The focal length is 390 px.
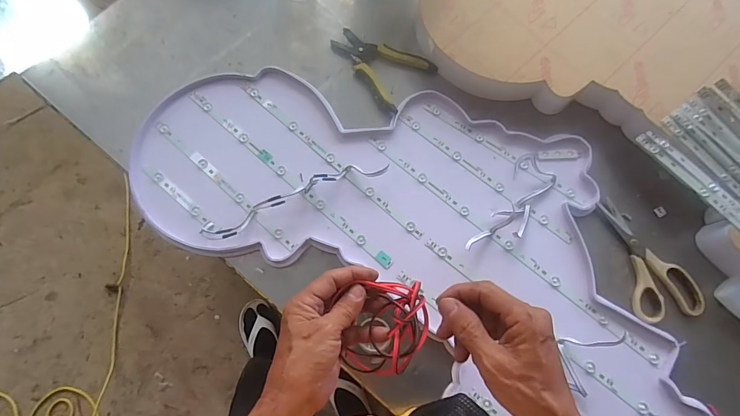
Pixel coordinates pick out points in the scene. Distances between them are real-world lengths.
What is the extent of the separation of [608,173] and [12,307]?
174.4cm

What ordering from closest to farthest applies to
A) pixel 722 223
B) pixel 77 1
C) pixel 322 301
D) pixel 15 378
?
pixel 322 301
pixel 722 223
pixel 15 378
pixel 77 1

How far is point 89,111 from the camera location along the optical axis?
1.962 feet

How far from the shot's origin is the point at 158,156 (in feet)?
1.839

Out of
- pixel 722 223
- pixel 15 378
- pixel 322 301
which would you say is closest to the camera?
pixel 322 301

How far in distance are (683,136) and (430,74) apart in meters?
0.374

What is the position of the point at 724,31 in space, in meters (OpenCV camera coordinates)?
(0.548, -0.273, 0.597)

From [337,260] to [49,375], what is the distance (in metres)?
1.275

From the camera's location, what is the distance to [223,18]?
639 mm

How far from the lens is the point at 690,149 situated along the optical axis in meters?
0.545

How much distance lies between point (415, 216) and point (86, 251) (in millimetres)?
1319

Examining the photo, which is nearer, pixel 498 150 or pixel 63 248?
pixel 498 150

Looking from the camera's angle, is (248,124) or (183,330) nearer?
(248,124)

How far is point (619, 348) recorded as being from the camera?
1.681ft

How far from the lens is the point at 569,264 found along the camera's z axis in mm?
541

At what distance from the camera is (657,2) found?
0.606 meters

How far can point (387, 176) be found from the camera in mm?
564

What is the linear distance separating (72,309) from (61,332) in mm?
76

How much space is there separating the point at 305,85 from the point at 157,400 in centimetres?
114.6

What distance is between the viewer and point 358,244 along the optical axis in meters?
0.537

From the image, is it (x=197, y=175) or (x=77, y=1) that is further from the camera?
(x=77, y=1)

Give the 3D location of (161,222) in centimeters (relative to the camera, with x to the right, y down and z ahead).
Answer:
(-28.4, 2.0, 52.7)

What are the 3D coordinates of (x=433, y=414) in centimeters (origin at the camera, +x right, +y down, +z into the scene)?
(6.4, 20.8, 39.0)
